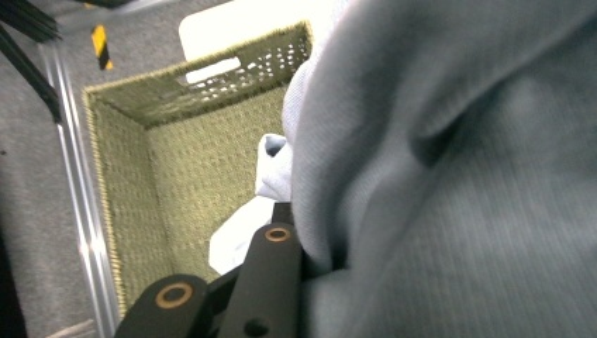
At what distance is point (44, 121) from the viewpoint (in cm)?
118.7

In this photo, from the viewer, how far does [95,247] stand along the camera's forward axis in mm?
1102

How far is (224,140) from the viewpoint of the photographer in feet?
1.39

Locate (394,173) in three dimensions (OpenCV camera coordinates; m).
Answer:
(0.022, 0.001, 0.071)

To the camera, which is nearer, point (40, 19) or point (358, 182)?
point (358, 182)

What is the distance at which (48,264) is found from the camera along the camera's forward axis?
110.9 centimetres

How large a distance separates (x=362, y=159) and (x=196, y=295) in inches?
1.81

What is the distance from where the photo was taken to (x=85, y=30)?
1.23 m

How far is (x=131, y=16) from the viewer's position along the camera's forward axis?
1.22 meters

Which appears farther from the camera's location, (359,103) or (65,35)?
(65,35)

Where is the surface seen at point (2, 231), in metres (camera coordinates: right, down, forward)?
(-1.113, 0.234, 1.141)

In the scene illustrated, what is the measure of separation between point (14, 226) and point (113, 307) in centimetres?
50.0

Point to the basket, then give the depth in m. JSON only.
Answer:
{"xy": [183, 169], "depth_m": 0.425}

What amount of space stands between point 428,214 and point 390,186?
10 mm

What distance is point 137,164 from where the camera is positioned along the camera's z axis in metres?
0.39

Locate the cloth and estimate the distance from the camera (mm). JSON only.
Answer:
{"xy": [452, 175], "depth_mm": 68}

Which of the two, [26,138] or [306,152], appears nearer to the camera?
[306,152]

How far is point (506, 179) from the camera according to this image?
0.216ft

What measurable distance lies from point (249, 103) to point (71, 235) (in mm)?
1087
